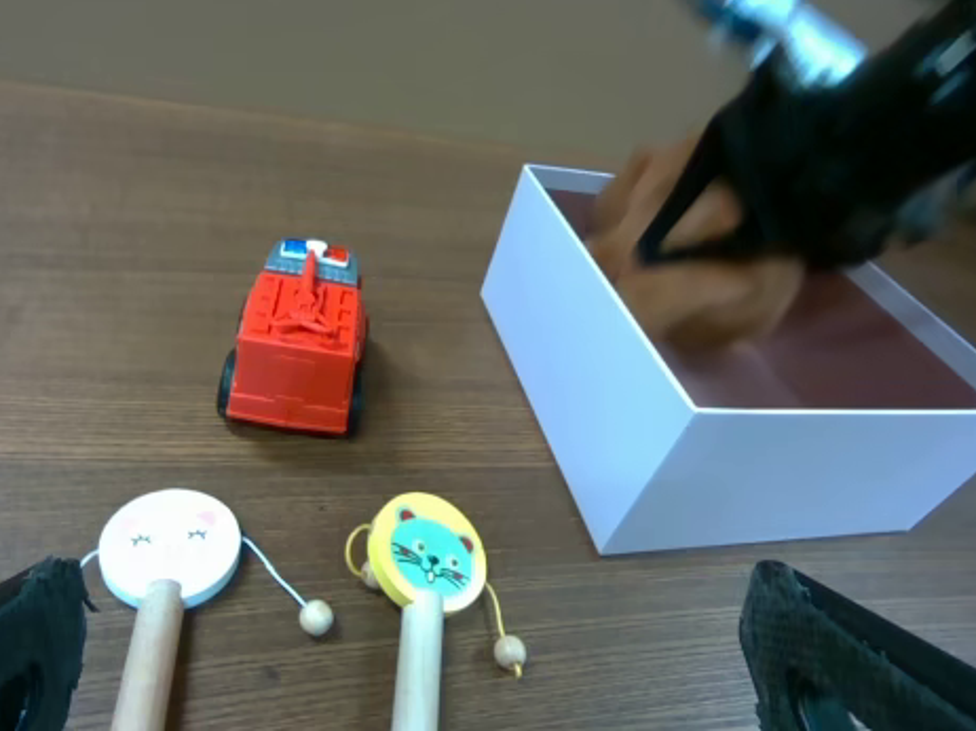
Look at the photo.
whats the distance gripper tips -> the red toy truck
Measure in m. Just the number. 0.187
